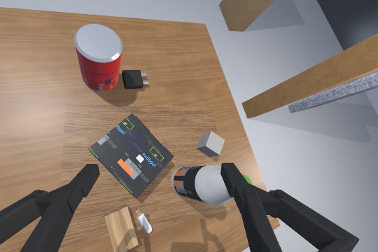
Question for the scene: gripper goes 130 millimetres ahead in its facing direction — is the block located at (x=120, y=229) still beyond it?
No
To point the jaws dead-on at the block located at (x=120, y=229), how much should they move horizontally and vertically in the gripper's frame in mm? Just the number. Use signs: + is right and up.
-74, -191
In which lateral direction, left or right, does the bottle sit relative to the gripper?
right
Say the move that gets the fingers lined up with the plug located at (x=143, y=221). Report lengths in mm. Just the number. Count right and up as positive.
-40, -208
